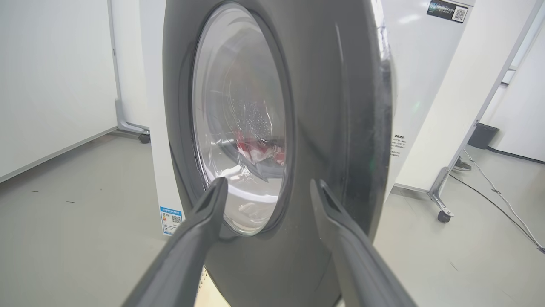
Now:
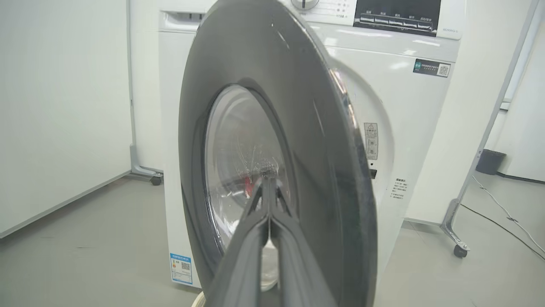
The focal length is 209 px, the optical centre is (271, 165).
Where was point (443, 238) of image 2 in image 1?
[429, 204]
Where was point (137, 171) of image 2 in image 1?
[124, 128]
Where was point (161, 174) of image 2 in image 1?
[149, 131]
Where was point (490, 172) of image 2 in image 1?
[481, 146]
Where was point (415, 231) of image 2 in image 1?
[403, 197]
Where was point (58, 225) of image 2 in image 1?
[43, 180]
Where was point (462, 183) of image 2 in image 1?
[455, 152]
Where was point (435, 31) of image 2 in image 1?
out of view
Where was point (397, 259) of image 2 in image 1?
[383, 221]
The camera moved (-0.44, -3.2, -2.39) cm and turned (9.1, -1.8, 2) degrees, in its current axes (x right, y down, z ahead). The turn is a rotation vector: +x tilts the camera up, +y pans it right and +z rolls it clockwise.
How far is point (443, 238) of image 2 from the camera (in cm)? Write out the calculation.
Same point in image 1: (429, 204)
Lens distortion: small
With the camera's turn undone = (429, 204) rotated by (-9.1, 1.8, -2) degrees = (449, 235)
Parallax in x = 449 − 443 = 6 px, too small to triangulate
Estimated depth ≈ 116.9 cm
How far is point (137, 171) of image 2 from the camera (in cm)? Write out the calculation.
Same point in image 1: (124, 128)
Lens distortion: small
With the camera's turn undone = (124, 128) rotated by (-9.1, 1.8, -2) degrees = (135, 167)
Parallax in y = 167 − 171 = -4 px, too small to triangulate
Estimated depth ≈ 129.8 cm
